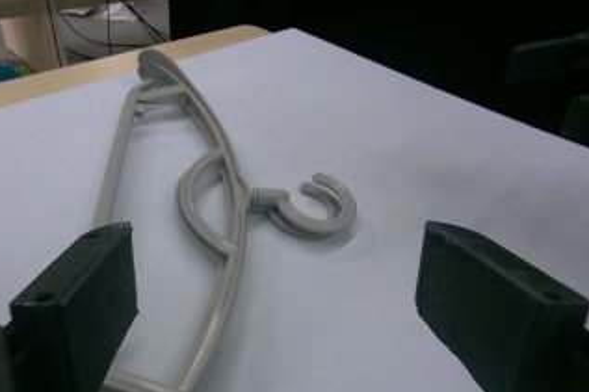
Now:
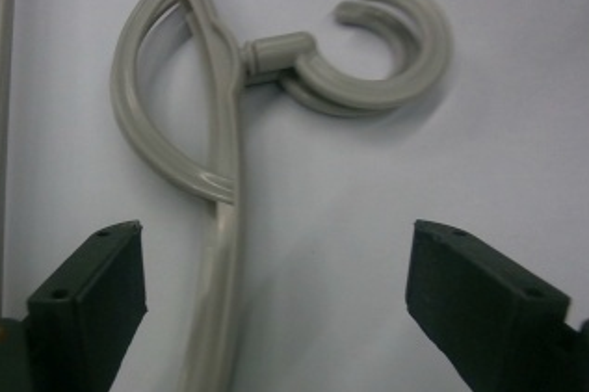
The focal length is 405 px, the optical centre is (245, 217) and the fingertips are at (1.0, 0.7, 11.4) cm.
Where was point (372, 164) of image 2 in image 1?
[312, 262]
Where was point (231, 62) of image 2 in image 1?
[244, 196]
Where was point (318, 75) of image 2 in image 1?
[289, 211]
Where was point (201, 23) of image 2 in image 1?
[230, 174]
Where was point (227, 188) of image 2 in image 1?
[235, 250]
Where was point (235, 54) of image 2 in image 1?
[247, 192]
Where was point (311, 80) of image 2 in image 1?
[284, 213]
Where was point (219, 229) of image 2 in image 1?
[227, 269]
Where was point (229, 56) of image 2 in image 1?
[243, 193]
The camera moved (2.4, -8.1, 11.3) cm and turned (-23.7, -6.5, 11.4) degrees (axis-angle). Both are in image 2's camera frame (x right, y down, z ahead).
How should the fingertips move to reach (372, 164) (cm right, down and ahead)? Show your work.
Match in image 1: (312, 262)
Lens distortion: small
Without the rotation = (312, 262) rotated by (23.7, 6.5, -11.4) degrees = (356, 70)
Parallax in y = 70 - 164 = -94 px
Pixels from centre = 70 - 217 = -147 px
Depth = (focal length * move down - pixels from centre * move ahead) / parallax = (405 * (-8.1) - (-147) * 11.3) / (-94) = (-3280.5 - (-1661.1)) / (-94) = -1619.4 / (-94) = 17.2 cm
Right of the camera = (x - centre x) * depth / focal length = (372 - 245) * 17.2 / 405 = 5.4 cm
Down from the camera = (y - centre y) * depth / focal length = (164 - 217) * 17.2 / 405 = -2.3 cm
Offset = (right, down, depth) - fingertips = (5.4, -2.3, 17.2) - (1.0, 0.7, 11.4) = (4.4, -3.0, 5.8) cm
Between the fingers? no
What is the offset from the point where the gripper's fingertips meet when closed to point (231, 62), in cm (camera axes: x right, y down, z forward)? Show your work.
Match in image 1: (244, 196)
Lens distortion: small
Without the rotation = (244, 196) rotated by (23.7, 6.5, -11.4) degrees = (270, 10)
Parallax in y = 10 - 62 = -52 px
Pixels from centre = 10 - 217 = -207 px
Depth = (focal length * move down - pixels from centre * move ahead) / parallax = (405 * (-8.1) - (-207) * 11.3) / (-52) = (-3280.5 - (-2339.1)) / (-52) = -941.4 / (-52) = 18.1 cm
Right of the camera = (x - centre x) * depth / focal length = (231 - 245) * 18.1 / 405 = -0.6 cm
Down from the camera = (y - centre y) * depth / focal length = (62 - 217) * 18.1 / 405 = -6.9 cm
Offset = (right, down, depth) - fingertips = (-0.6, -6.9, 18.1) - (1.0, 0.7, 11.4) = (-1.6, -7.6, 6.7) cm
Between the fingers? no
